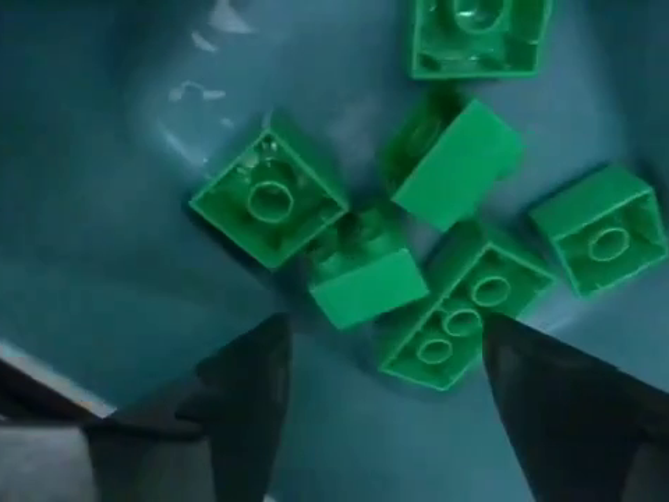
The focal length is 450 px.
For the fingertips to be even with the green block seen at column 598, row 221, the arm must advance 54 mm.
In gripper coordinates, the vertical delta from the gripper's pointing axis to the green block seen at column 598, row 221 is 13 mm up.
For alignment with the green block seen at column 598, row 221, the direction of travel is right.
